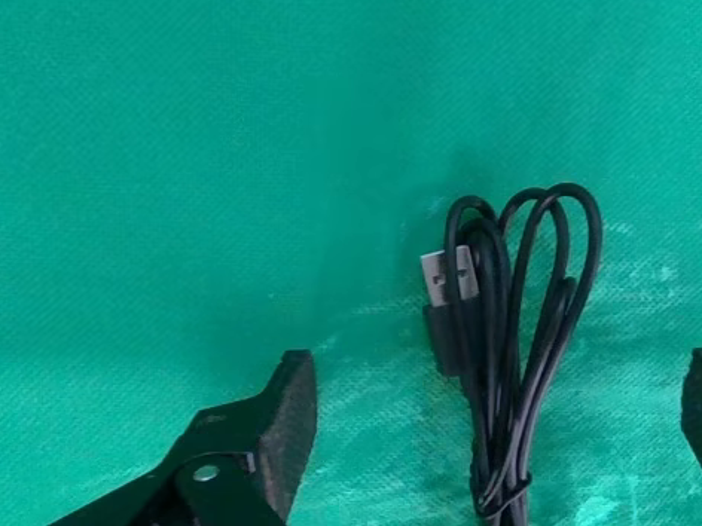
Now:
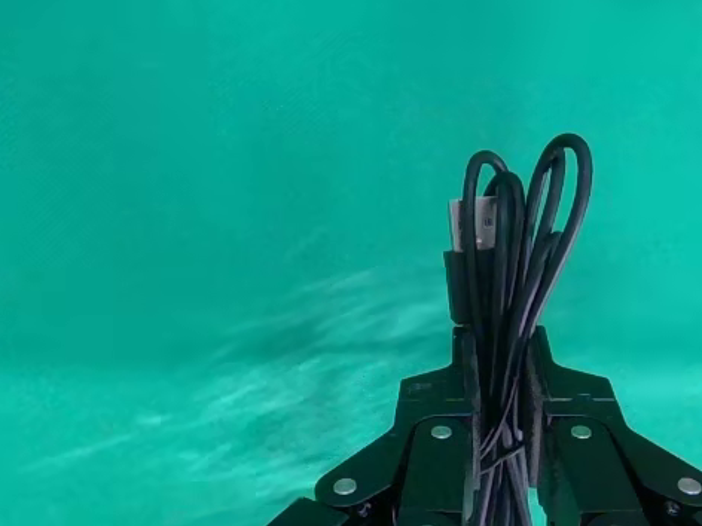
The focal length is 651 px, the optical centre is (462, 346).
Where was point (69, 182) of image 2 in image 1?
[143, 58]
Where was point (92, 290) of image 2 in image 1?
[177, 216]
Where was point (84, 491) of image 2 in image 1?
hidden
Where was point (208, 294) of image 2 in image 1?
[334, 226]
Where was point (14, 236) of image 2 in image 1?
[70, 137]
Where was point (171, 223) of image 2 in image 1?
[284, 122]
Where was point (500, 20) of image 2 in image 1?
out of view
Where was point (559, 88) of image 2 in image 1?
out of view
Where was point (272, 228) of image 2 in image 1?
[424, 132]
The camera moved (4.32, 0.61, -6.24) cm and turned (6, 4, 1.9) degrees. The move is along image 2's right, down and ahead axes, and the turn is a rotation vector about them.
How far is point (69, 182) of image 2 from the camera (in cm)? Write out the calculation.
In image 1: (143, 58)
Lens distortion: small
Corrected for the turn = (143, 58) rotated by (-6, -4, -1.9) degrees = (90, 138)
Shift in y = 138 - 182 = -44 px
Pixels from centre = 138 - 346 = -208 px
Depth = (focal length × move down - pixels from centre × move ahead) / shift = (651 × 0.61 - (-208) × (-6.24)) / (-44) = (397.11 - 1297.92) / (-44) = -900.81 / (-44) = 20.5 cm
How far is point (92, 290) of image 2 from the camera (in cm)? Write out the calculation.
In image 1: (177, 216)
Lens distortion: small
Corrected for the turn = (177, 216) rotated by (-6, -4, -1.9) degrees = (123, 293)
Shift in x = 123 - 92 = 31 px
Pixels from centre = 123 - 462 = -339 px
Depth = (focal length × move right - pixels from centre × move ahead) / shift = (651 × 4.32 - (-339) × (-6.24)) / 31 = (2812.32 - 2115.36) / 31 = 696.96 / 31 = 22.5 cm
